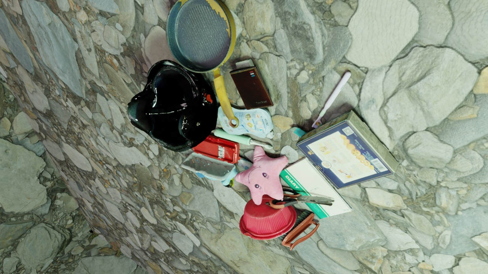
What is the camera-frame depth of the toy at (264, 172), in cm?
110.5
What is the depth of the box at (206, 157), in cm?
121.5
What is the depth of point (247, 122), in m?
1.041
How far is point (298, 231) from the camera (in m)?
1.100
